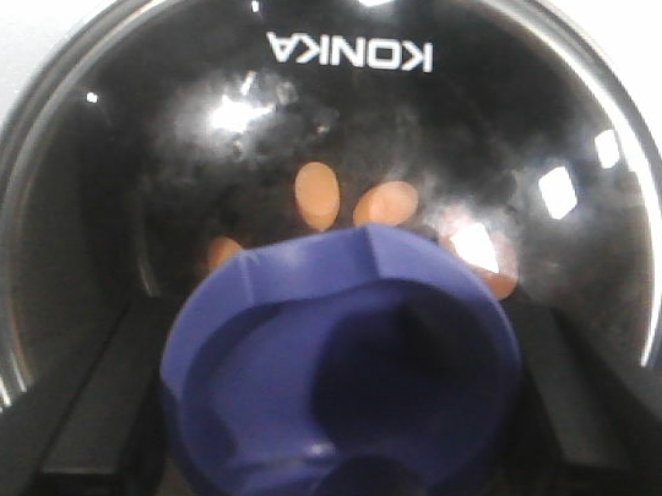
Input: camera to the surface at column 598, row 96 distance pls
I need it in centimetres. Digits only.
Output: 14.1
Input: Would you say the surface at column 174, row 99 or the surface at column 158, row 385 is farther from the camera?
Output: surface at column 174, row 99
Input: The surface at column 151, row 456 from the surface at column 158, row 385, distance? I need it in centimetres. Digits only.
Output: 0.9
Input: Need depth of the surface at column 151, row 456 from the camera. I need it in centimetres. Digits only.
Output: 8.5
